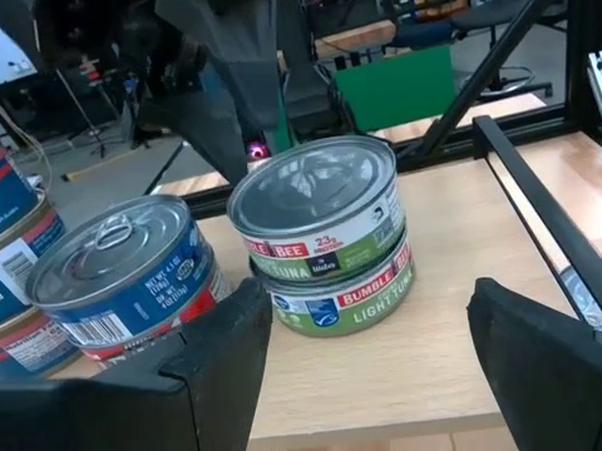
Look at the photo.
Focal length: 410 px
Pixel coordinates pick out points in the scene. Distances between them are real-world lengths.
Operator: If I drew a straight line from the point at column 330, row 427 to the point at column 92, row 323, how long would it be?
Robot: 115 mm
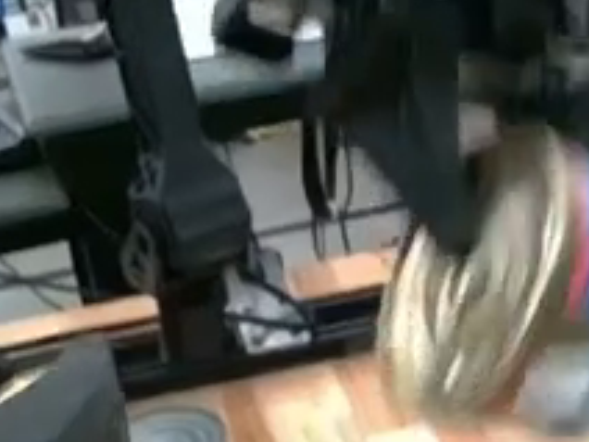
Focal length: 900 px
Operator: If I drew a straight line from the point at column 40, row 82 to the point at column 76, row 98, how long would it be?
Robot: 117 mm
